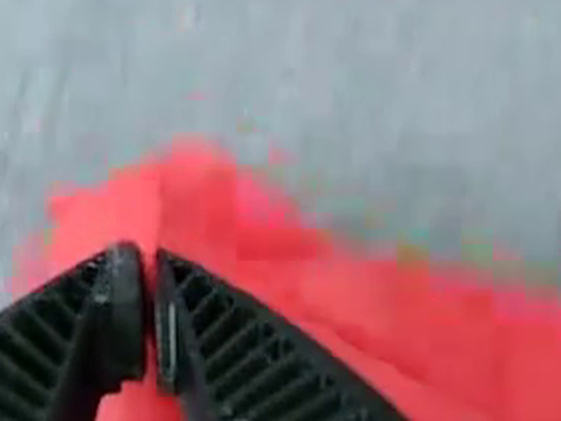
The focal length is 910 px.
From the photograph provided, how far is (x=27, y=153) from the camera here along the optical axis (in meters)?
0.32

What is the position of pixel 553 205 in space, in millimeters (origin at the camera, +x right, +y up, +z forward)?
(98, 3, 342)

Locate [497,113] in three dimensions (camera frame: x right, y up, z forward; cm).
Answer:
(8.1, 3.7, 34.8)

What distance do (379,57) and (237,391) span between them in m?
0.26

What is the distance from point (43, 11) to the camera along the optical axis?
0.33 meters

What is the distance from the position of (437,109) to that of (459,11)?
0.04 metres

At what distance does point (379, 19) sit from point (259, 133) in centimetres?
6.7

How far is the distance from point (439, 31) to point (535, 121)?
0.160 feet

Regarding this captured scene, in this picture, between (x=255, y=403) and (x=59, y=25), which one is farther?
(x=59, y=25)

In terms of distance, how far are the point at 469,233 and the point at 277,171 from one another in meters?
0.07

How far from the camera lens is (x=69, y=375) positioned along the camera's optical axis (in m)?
0.11

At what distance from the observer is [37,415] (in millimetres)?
98

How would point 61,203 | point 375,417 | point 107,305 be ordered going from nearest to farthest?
1. point 375,417
2. point 107,305
3. point 61,203

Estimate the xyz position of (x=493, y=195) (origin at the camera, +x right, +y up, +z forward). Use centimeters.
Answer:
(7.6, 0.6, 34.0)

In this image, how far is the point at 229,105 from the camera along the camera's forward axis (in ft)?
1.09

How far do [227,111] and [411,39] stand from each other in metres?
0.08

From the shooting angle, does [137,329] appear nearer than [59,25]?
Yes

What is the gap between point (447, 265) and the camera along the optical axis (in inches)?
13.02

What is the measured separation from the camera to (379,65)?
34.5cm

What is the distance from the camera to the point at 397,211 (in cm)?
33.2

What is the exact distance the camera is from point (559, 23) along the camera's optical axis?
36.2 cm

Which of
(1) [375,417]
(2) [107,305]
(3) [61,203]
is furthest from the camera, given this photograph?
(3) [61,203]

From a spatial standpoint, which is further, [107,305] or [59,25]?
[59,25]
